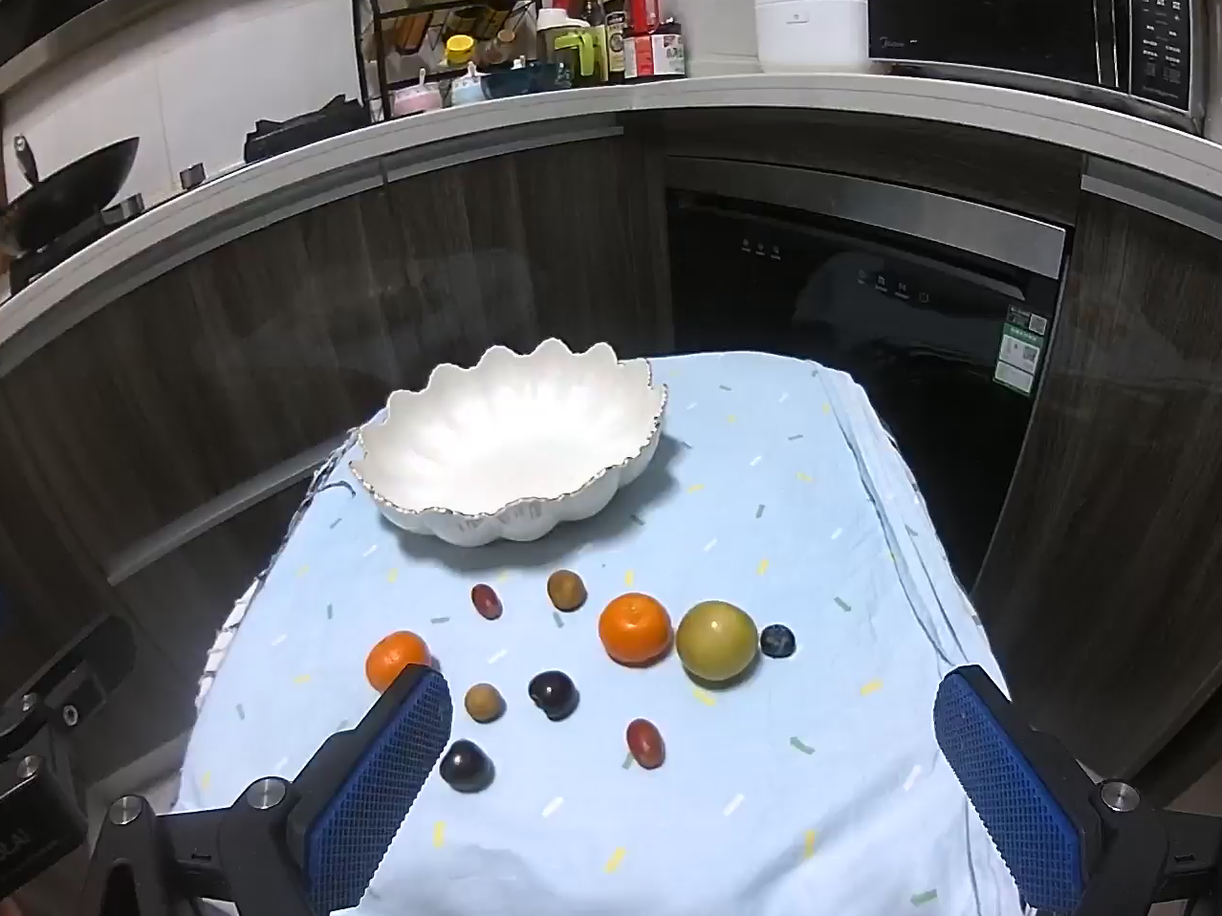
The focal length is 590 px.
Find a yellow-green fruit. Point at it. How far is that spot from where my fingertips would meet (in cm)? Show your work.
Where the fingertips would meet: pixel (694, 654), depth ~ 12.9 cm
Yellow-green fruit: pixel (719, 638), depth ~ 32.4 cm
Ahead = object depth - fingertip depth = 32.4 - 12.9 = 19.5 cm
Right of the fingertips ~ 1.5 cm
Down from the fingertips ~ 4.5 cm
Distance = sqrt(ahead**2 + right**2 + down**2) = sqrt(19.5**2 + 1.5**2 + 4.5**2) = 20.1 cm
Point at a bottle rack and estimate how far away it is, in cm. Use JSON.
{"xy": [379, 30], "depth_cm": 67.6}
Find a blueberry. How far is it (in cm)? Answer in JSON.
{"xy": [777, 638], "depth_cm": 35.3}
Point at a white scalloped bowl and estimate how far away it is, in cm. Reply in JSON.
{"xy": [512, 444], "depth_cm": 56.4}
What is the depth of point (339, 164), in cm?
52.1
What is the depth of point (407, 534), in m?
0.468
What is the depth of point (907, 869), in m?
0.228
